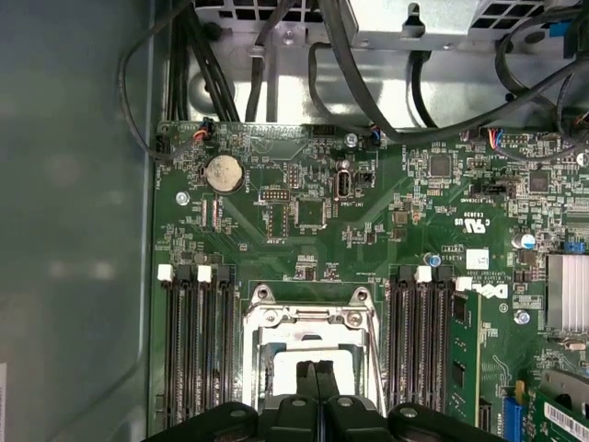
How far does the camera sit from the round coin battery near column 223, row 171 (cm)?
That's 20.2cm.
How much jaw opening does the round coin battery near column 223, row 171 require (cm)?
Maybe 2.1cm.
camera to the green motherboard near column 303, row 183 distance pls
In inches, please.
Estimated at 8.2in.
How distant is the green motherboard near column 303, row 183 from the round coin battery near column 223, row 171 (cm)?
Around 4.5cm.
